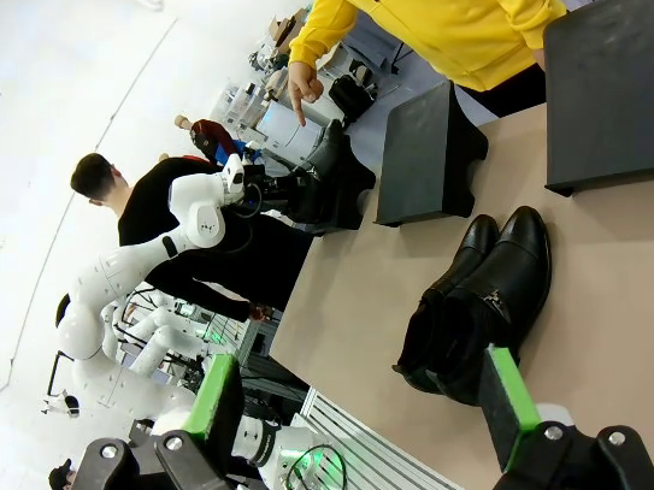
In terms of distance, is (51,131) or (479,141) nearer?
(479,141)

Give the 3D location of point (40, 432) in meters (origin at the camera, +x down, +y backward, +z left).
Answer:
(1.984, -3.622, 3.064)

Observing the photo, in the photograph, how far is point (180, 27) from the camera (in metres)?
5.333

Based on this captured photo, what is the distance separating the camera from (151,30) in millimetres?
5013

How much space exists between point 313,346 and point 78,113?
4987 mm

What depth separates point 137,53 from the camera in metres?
4.931

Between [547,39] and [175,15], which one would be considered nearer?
[547,39]

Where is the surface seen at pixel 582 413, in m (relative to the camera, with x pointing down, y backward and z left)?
(0.177, -0.376, -0.264)

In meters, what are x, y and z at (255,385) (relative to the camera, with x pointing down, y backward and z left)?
(0.707, -2.100, 0.361)

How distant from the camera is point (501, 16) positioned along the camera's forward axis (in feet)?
2.339

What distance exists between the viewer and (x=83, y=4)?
4465 millimetres

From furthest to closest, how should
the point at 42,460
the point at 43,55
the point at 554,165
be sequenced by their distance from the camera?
1. the point at 43,55
2. the point at 42,460
3. the point at 554,165

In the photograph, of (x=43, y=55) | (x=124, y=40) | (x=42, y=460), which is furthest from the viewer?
(x=124, y=40)

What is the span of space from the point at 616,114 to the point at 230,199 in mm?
828

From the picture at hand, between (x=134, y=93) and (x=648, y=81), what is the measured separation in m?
5.775

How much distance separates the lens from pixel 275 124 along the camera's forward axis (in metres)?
4.576

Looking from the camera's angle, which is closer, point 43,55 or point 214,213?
point 214,213

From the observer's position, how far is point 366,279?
0.932 m

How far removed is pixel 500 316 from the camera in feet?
1.534

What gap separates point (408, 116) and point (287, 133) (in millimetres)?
4013

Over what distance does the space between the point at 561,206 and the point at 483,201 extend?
171 mm

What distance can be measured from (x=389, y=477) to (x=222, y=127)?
203.60 inches

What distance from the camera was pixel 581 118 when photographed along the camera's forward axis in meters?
0.446
